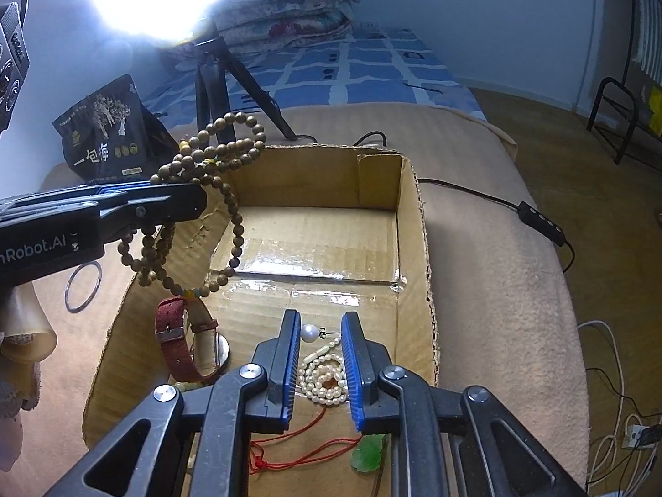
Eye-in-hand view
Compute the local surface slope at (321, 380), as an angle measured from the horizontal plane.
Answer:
7 deg
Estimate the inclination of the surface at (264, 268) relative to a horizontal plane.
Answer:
4 deg
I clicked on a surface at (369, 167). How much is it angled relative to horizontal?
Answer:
85 deg
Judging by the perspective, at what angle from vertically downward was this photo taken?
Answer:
38 deg
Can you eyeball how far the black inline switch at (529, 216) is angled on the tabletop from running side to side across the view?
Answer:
27 deg
